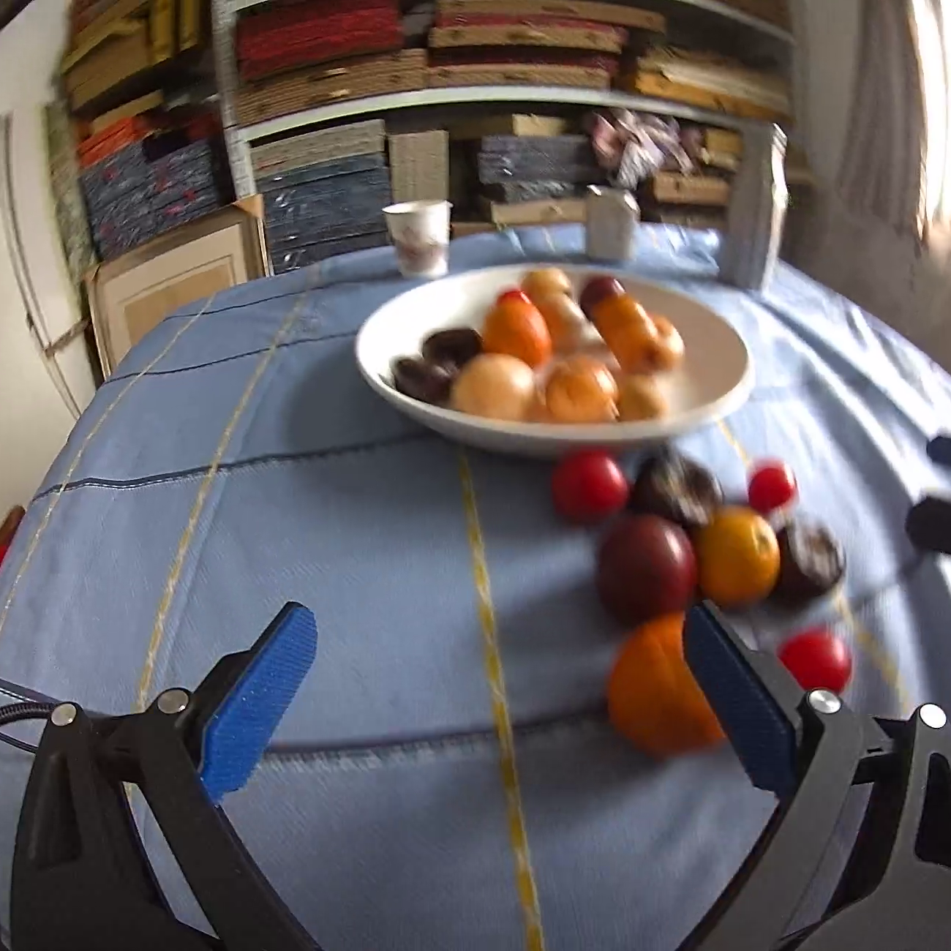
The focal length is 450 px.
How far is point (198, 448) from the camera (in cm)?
25.5
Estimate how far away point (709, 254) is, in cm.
53.2
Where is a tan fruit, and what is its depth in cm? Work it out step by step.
Pixel: (494, 388)
Edges: (457, 378), (533, 393)
Size in the image = sqrt((533 - 457)^2 + (393 - 378)^2) = 77 px
Actual size ≈ 4.0 cm
Distance = focal length * actual size / size in the image = 450 * 4.0 / 77 = 23.4 cm
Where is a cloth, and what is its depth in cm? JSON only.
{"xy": [234, 477], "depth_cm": 23.4}
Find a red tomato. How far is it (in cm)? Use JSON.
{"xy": [819, 662], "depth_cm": 11.6}
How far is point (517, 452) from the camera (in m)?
0.208
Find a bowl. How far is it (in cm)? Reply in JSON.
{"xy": [709, 384], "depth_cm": 25.6}
